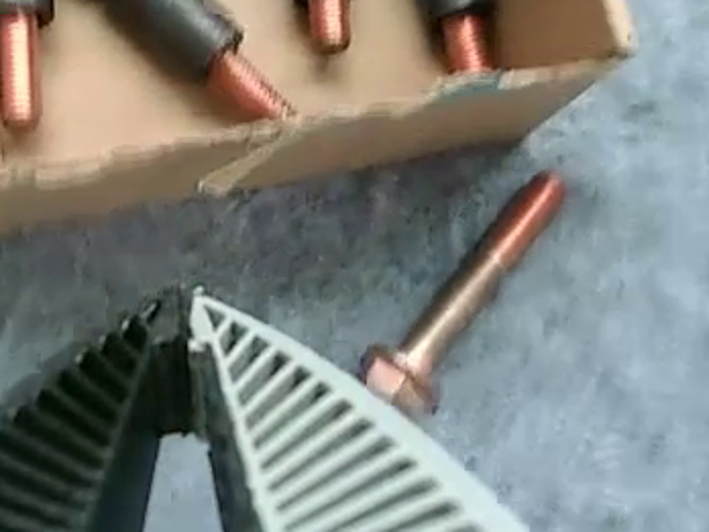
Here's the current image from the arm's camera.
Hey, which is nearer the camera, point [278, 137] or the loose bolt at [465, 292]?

Point [278, 137]

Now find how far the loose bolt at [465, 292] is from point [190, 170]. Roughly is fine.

75 mm

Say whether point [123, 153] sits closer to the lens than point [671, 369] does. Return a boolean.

True

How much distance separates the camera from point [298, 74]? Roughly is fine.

232 mm

